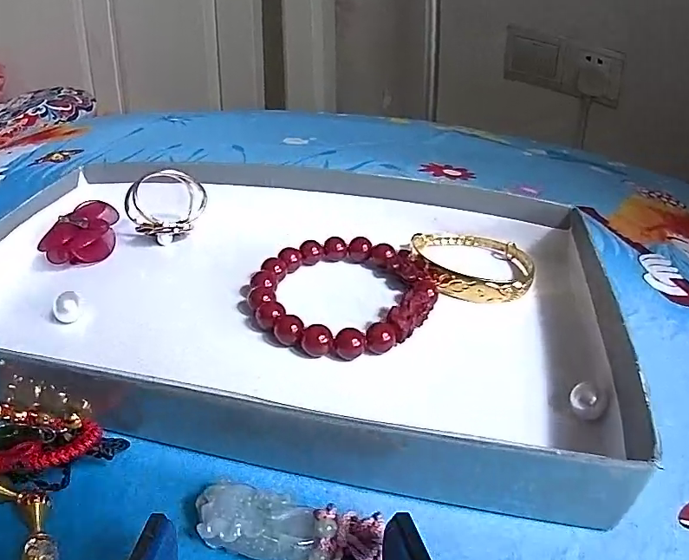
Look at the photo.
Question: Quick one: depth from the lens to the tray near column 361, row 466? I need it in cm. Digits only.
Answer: 14.4

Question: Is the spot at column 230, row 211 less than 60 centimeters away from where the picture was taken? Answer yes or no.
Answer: yes

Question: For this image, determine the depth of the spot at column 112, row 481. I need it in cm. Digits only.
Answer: 14.7

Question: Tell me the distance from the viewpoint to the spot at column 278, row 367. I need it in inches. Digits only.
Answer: 7.6

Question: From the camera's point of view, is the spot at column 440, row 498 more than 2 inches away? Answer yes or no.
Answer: yes

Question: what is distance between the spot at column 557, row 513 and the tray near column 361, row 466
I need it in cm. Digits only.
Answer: 6.1

